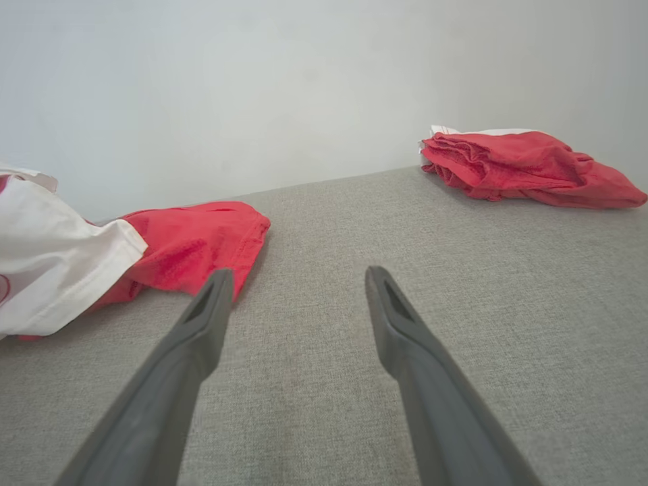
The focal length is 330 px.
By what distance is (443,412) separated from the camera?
6.3 centimetres

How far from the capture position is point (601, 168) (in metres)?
0.284

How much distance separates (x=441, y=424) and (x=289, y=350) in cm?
14.4

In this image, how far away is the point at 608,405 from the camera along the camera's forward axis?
151 millimetres

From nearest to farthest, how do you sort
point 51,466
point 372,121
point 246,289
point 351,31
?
point 51,466 → point 246,289 → point 351,31 → point 372,121

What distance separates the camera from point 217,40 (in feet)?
1.627

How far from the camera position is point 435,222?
0.299m

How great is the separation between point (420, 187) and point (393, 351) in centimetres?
31.6

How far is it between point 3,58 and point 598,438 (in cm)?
79.0

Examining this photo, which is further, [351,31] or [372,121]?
[372,121]

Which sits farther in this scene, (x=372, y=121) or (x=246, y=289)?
(x=372, y=121)

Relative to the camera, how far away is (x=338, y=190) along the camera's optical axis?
40.1 cm

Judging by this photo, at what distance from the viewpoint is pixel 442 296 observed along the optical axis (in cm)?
22.0

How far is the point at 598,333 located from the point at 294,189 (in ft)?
1.112

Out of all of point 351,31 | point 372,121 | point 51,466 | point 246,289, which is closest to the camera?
point 51,466

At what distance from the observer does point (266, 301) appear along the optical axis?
23.3 cm

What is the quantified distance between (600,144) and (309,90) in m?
0.535

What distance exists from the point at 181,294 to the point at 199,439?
0.389 ft

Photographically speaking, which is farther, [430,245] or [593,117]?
[593,117]

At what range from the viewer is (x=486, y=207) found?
12.34 inches

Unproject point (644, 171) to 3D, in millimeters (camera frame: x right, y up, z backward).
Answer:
(618, 139, -641)

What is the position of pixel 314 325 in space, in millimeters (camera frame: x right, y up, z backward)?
(-6, -53, -210)

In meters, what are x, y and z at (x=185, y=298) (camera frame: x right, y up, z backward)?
(-0.106, -0.042, -0.244)
